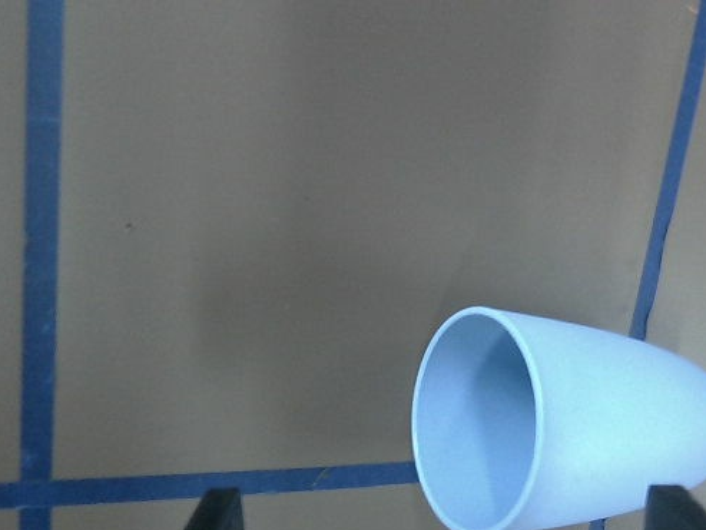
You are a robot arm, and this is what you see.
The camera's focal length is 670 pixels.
Operator: Is the cup @ (549, 421) located at the right of the gripper, in this picture? Return JSON.
Robot: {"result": true}
Operator: Please estimate how far the cup @ (549, 421) lies ahead of the gripper tips along its pointing axis. (in cm) Return JSON.
Robot: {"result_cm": 4.5}
